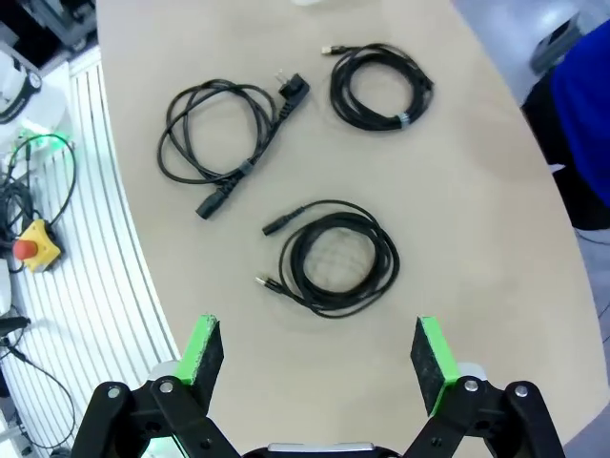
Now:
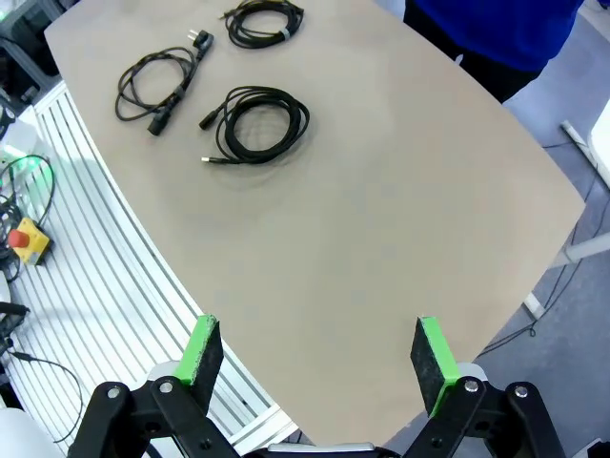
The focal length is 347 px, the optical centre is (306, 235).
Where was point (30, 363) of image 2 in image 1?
[24, 363]
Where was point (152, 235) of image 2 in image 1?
[180, 343]
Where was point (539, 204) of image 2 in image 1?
[571, 404]
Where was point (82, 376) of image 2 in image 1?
[78, 398]
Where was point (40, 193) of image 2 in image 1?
[58, 183]
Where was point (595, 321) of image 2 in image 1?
hidden
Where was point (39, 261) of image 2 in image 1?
[46, 268]
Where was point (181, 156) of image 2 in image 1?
[232, 260]
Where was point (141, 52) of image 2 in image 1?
[208, 69]
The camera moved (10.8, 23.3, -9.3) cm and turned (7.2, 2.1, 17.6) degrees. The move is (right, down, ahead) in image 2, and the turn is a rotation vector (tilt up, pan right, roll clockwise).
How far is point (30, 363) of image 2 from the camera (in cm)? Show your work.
Match in image 1: (24, 363)
Lens distortion: too large to triangulate
Depth by eye ≈ 56.4 cm
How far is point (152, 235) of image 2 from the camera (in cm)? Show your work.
Match in image 1: (180, 343)
Lens distortion: too large to triangulate
Depth by eye ≈ 47.4 cm
